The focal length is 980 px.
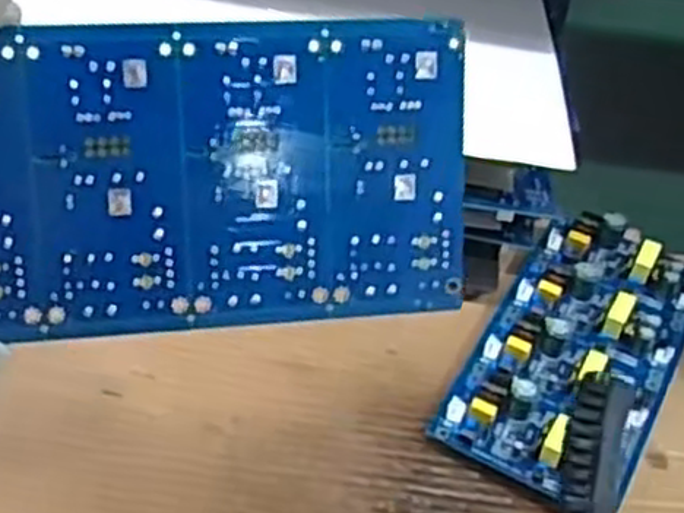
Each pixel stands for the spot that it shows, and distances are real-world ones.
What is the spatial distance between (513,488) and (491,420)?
37 mm

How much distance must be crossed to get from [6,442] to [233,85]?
252mm

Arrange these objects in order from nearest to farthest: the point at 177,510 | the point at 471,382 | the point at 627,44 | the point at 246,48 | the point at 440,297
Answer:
the point at 246,48 → the point at 440,297 → the point at 177,510 → the point at 471,382 → the point at 627,44

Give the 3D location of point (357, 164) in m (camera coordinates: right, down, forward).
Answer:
(0.005, -0.032, 0.340)

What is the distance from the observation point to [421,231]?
34.9 centimetres

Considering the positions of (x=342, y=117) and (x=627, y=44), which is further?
(x=627, y=44)

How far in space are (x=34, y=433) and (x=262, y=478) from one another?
117 millimetres

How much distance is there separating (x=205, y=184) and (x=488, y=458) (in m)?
0.26

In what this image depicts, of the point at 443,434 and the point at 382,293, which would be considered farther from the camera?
the point at 443,434

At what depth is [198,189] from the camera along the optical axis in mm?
330

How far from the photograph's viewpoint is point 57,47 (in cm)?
31.1

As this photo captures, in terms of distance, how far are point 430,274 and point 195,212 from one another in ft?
0.29

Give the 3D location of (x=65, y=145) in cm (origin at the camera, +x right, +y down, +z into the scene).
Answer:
(-9.0, -3.6, 31.6)

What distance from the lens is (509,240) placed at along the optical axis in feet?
1.97

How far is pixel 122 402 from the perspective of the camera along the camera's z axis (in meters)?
0.51

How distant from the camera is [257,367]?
54.6cm

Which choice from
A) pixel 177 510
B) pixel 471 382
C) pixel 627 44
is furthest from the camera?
pixel 627 44

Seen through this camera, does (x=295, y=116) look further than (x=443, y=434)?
No

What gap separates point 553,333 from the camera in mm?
544

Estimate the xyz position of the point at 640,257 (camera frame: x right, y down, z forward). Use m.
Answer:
(0.181, 0.001, 0.596)

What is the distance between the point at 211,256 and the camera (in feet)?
1.10

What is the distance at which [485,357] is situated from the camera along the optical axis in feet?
1.81

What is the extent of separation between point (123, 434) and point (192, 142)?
0.746 ft
